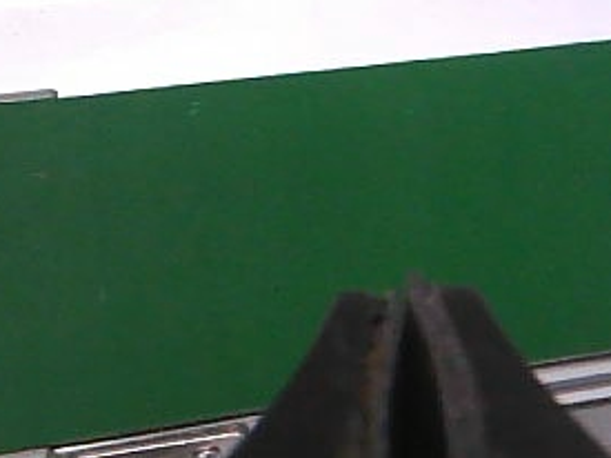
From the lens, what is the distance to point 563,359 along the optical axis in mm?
330

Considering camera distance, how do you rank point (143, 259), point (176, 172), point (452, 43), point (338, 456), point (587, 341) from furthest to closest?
1. point (452, 43)
2. point (176, 172)
3. point (143, 259)
4. point (587, 341)
5. point (338, 456)

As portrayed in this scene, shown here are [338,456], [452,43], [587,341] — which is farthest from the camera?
[452,43]

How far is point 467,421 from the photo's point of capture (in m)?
0.090

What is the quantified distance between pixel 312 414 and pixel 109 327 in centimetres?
25.6

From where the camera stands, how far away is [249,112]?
0.407 meters

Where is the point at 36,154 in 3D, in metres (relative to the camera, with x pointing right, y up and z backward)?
(-0.094, 0.027, -0.392)

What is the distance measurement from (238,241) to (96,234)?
0.152 ft

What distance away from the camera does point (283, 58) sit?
538 millimetres

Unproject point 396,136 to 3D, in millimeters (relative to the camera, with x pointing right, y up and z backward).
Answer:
(33, 34, -397)

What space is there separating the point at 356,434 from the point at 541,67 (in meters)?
0.357

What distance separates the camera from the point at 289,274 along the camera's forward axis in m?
0.353

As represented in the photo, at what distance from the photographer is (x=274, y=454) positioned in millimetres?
85

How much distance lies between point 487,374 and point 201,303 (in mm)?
253

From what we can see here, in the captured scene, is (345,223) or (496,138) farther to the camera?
(496,138)

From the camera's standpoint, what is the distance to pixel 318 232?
0.366 metres

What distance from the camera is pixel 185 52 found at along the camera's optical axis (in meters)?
0.543

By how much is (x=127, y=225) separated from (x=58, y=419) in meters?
0.074

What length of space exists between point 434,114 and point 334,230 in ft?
0.229

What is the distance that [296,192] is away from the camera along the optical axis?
379mm

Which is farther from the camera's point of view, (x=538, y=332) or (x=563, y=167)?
(x=563, y=167)

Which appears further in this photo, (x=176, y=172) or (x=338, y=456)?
(x=176, y=172)

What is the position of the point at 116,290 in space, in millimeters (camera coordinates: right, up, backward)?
(-58, -18, -351)
